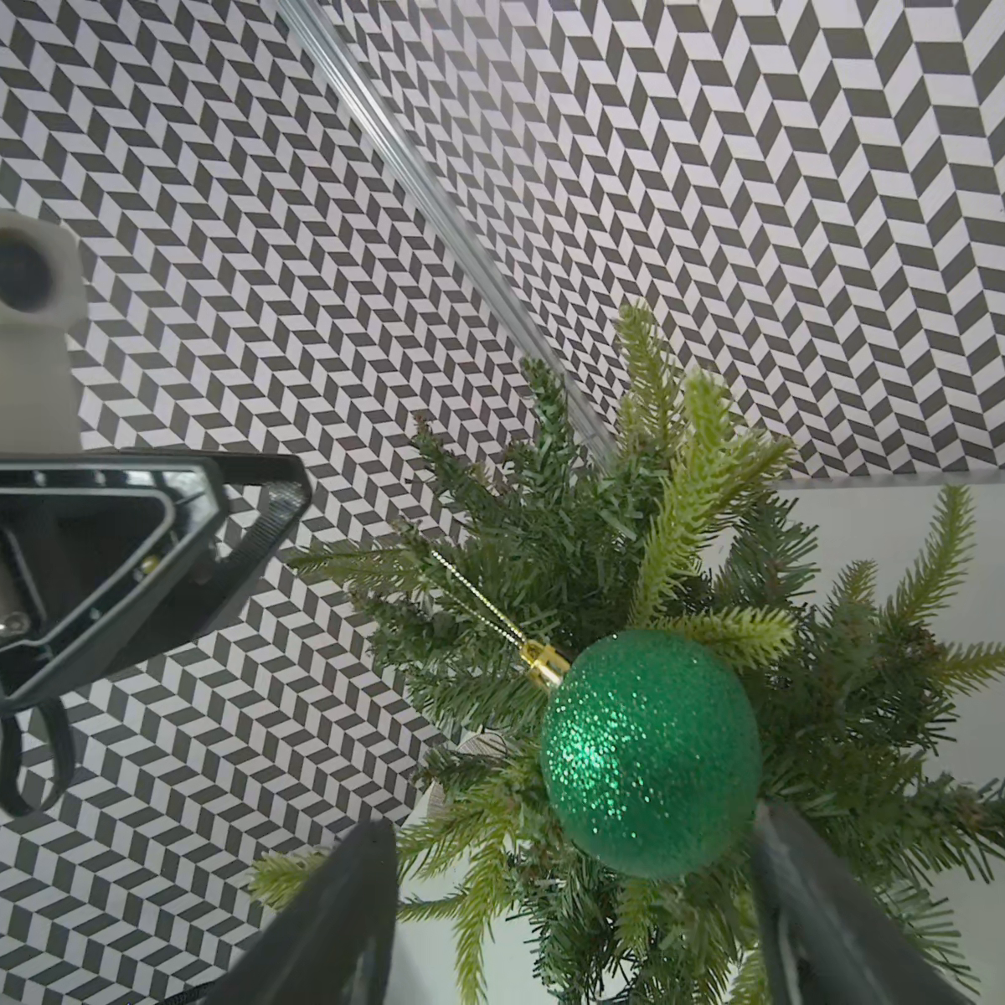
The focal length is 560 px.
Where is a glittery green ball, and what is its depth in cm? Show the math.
Pixel: (650, 738)
Opposite edges: (545, 775), (756, 731)
Span in the image = √((756 − 545)² + (775 − 731)²) = 216 px
True span ≈ 5.3 cm
Depth = focal length × true span ÷ span in the image = 560 × 5.3 ÷ 216 = 13.7 cm
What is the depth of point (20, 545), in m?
0.15
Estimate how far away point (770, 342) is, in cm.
57.5
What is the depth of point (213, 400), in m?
0.66
